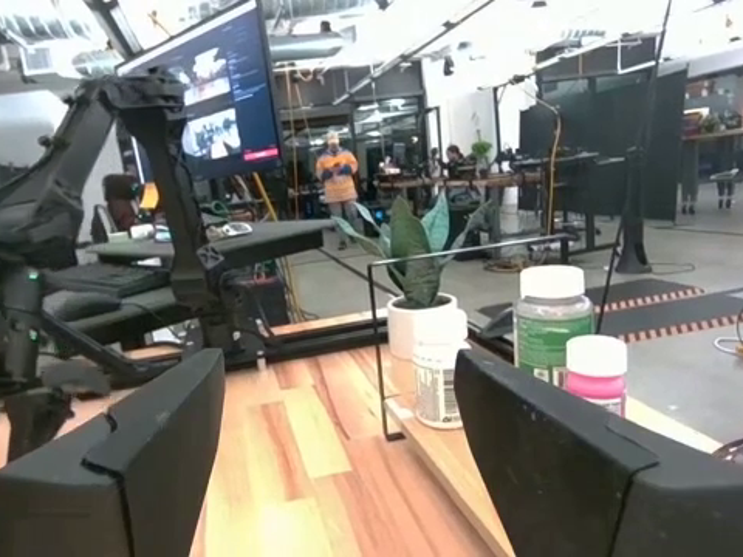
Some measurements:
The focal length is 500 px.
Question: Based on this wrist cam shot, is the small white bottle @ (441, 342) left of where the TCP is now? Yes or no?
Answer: No

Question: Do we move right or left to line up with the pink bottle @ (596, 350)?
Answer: Right

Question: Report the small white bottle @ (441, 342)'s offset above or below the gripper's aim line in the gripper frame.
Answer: 13.4 cm down

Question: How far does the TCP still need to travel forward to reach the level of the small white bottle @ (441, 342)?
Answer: Roughly 26.7 cm

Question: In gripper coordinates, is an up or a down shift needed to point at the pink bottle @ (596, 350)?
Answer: Down

